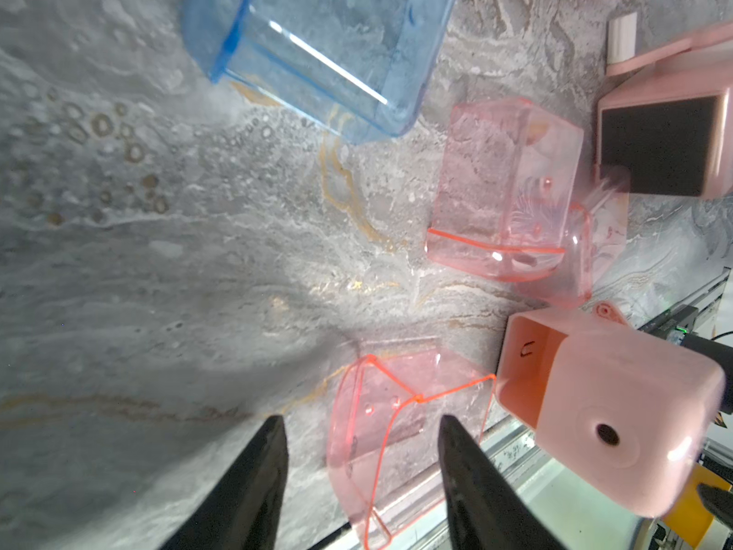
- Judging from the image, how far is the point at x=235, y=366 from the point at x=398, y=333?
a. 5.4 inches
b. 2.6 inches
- b
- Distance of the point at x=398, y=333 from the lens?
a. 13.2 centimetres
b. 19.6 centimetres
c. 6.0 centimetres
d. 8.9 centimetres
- a
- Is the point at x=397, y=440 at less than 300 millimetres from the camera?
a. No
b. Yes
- b
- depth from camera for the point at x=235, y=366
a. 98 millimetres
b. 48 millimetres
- a
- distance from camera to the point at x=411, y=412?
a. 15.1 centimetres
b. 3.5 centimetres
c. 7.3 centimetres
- a
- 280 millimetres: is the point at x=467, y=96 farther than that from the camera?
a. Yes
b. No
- b
